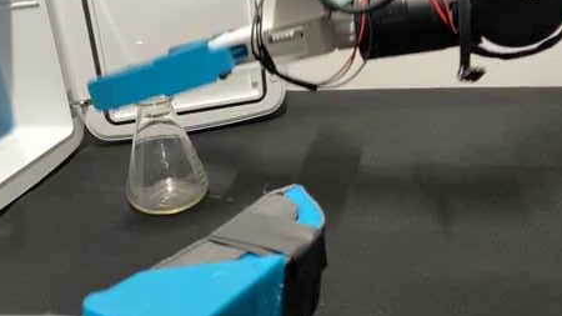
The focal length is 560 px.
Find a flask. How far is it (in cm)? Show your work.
Pixel: (164, 166)
Edges: (130, 157), (199, 157)
Size in the image = 199 - 130 = 69 px
Physical size ≈ 6.6 cm
Depth = focal length × physical size / size in the image = 560 × 6.6 / 69 = 53.6 cm
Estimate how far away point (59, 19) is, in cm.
67.1
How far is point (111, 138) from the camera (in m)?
0.720
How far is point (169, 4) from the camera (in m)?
0.690
